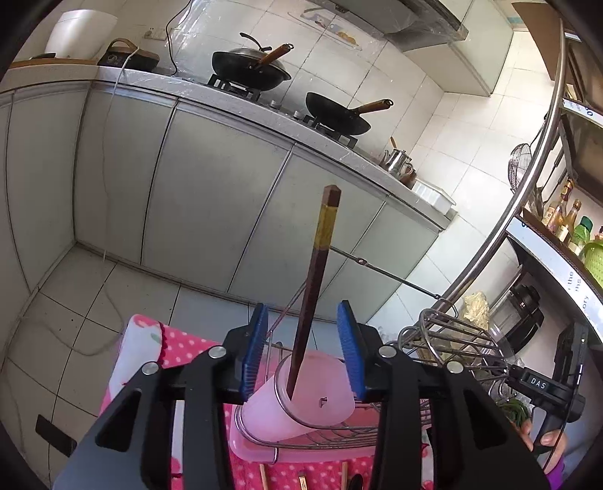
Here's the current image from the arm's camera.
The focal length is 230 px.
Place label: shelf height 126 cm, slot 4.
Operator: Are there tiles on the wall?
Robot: Yes, there are
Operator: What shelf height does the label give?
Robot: The label gives a shelf height of 126 cm.
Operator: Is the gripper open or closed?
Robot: Open
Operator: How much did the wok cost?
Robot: Can't tell from the photo
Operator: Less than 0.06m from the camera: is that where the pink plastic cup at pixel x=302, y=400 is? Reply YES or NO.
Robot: NO
